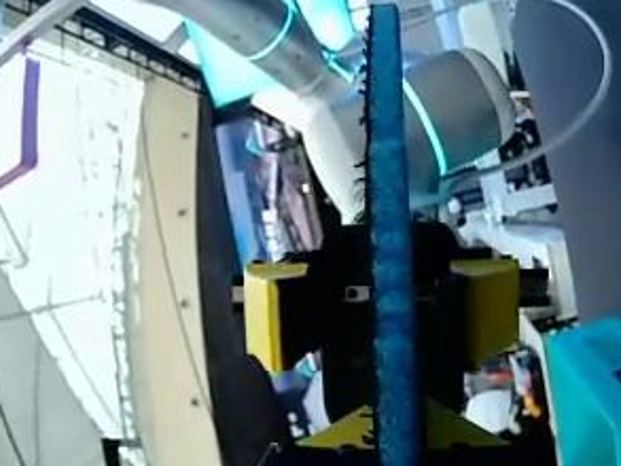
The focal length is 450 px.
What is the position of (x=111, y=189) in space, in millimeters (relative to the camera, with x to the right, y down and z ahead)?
(-2606, -538, 5393)

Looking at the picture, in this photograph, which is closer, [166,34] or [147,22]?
[147,22]

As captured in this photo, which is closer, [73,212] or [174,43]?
[174,43]

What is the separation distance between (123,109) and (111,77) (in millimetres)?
474

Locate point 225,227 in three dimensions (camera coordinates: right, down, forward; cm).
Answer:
(-130.5, -7.8, 679.3)

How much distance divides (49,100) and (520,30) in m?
5.108

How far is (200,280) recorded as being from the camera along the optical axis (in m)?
6.308

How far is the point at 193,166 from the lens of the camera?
20.671 ft

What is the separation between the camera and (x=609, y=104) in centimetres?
48.6

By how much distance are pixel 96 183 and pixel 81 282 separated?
1211mm

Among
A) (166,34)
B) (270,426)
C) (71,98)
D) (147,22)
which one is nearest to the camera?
(147,22)

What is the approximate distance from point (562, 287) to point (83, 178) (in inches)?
202.11

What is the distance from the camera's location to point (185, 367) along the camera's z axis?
562.5 centimetres

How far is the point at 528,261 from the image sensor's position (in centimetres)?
296.1

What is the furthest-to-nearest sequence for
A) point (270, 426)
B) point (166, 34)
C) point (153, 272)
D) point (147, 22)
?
1. point (270, 426)
2. point (153, 272)
3. point (166, 34)
4. point (147, 22)

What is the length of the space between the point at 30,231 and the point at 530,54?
5033 mm

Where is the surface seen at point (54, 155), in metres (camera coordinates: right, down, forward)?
(-3.034, -0.854, 4.557)

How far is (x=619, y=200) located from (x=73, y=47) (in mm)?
5733

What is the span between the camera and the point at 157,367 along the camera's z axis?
5.519 meters

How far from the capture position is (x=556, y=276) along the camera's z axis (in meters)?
2.288

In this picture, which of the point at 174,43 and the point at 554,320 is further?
the point at 174,43

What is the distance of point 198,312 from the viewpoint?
584.7cm

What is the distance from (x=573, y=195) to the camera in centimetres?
75.8
